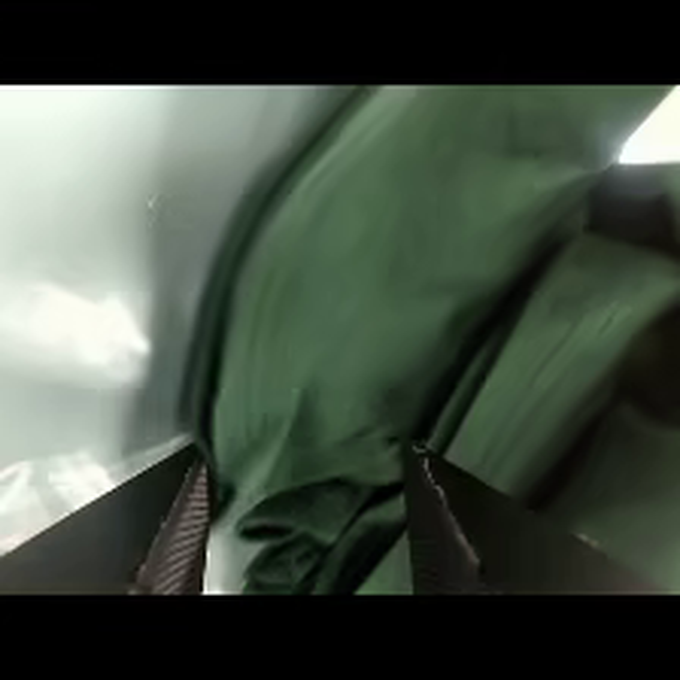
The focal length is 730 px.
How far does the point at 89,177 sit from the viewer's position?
107mm
